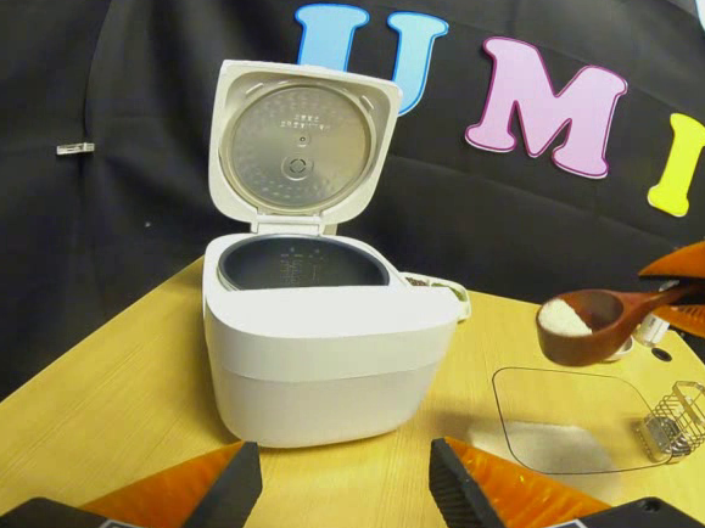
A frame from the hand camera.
What's the range from the camera to point (477, 270) in cm? Roughly is fine. Return JSON.
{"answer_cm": 89}
Determine whether the rice cooker at pixel (326, 337) is positioned farther from the camera than point (112, 167). Return JSON.
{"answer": false}
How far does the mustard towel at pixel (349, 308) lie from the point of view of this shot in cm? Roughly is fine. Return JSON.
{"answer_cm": null}
